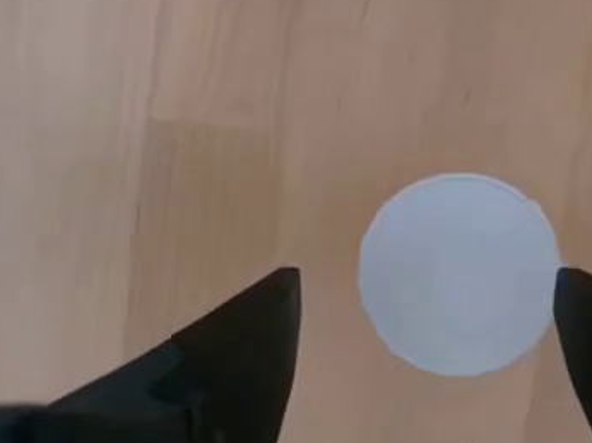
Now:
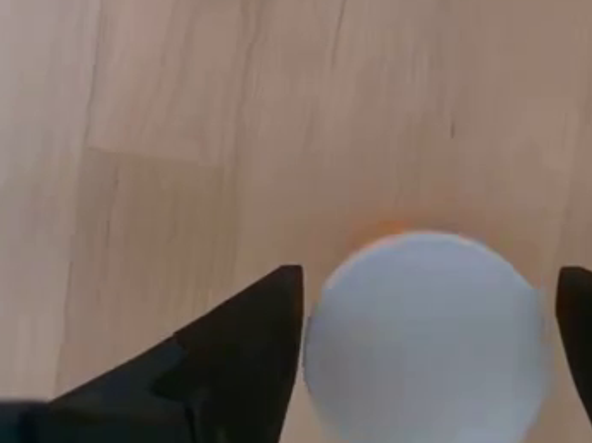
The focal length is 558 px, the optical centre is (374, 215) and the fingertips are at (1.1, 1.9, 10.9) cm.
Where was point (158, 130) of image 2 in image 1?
[210, 102]
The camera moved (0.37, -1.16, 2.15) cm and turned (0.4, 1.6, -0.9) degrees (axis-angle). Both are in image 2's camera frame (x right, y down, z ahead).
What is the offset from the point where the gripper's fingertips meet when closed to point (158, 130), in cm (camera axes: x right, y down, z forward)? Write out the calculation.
Match in image 1: (210, 102)
Lens distortion: small
With the camera's turn undone = (210, 102) rotated by (-0.4, -1.6, 0.9) degrees = (195, 102)
Disparity in x = 195 - 158 = 37 px
Pixels from centre = 195 - 374 = -179 px
Depth = (focal length * move right - pixels from centre * move ahead) / disparity = (558 * 0.37 - (-179) * 2.15) / 37 = (206.46 - (-384.85)) / 37 = 591.31 / 37 = 16.0 cm
Right of the camera = (x - centre x) * depth / focal length = (158 - 374) * 16.0 / 558 = -6.2 cm
Down from the camera = (y - centre y) * depth / focal length = (130 - 215) * 16.0 / 558 = -2.4 cm
Offset = (right, down, depth) - fingertips = (-6.2, -2.4, 16.0) - (1.1, 1.9, 10.9) = (-7.3, -4.3, 5.1) cm
Between the fingers? no
